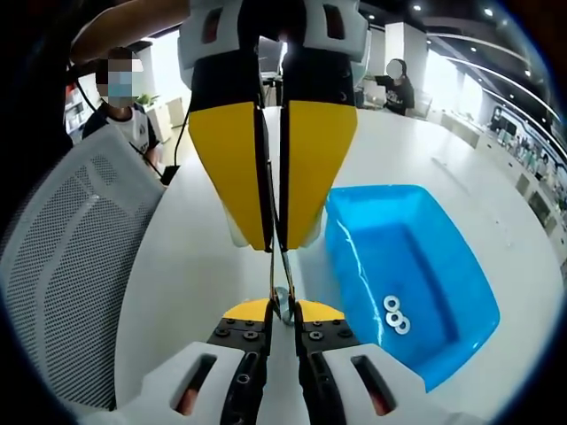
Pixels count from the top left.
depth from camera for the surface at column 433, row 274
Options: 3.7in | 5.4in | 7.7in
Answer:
5.4in
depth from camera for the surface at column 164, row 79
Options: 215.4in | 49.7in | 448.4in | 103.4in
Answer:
103.4in
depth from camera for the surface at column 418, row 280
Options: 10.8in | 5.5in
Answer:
5.5in
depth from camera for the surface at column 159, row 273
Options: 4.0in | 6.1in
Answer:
6.1in
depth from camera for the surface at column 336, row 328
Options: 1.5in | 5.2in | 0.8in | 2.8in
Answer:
2.8in
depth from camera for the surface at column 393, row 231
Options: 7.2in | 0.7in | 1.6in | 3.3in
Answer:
7.2in
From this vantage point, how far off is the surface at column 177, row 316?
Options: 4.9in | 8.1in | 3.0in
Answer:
4.9in
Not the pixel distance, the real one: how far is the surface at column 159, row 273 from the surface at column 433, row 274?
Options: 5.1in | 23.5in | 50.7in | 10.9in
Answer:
10.9in
